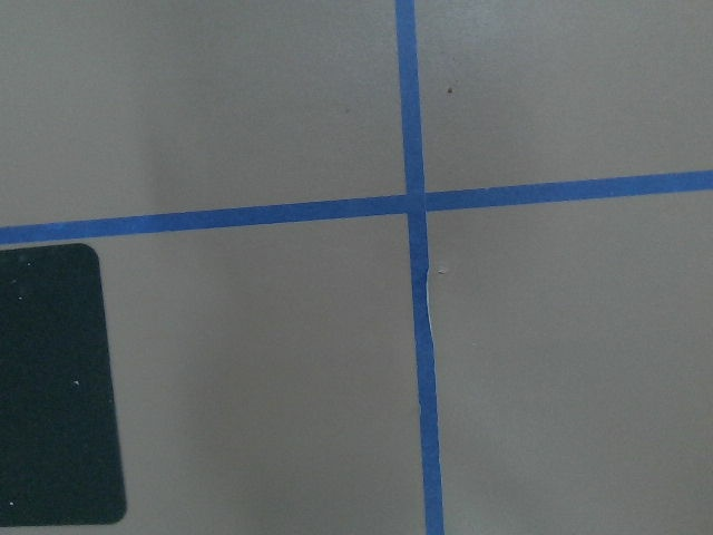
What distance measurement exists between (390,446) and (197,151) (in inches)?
7.76

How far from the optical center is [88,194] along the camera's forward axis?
0.953ft

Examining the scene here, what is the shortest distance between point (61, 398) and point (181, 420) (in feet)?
0.237

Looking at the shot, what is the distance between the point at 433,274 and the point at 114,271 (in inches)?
7.12

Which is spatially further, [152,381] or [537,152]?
[152,381]

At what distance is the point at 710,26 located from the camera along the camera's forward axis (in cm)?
26.1

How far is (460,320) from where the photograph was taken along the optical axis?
282 millimetres

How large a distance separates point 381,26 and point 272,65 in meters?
0.062

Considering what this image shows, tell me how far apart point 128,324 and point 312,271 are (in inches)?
4.37

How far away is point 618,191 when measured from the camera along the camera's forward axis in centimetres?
27.1

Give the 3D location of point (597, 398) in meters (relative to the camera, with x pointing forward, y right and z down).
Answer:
(0.280, 0.131, 0.072)

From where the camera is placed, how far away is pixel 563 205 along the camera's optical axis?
273mm

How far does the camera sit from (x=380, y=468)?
291mm

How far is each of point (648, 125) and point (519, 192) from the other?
7.4 centimetres

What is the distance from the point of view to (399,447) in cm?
29.0

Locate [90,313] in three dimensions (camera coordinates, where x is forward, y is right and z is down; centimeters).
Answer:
(29.5, -15.3, 2.8)

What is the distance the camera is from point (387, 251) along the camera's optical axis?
28.2 cm

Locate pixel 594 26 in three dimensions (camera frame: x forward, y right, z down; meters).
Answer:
(0.265, 0.123, -0.124)

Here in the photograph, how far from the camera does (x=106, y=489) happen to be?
303mm
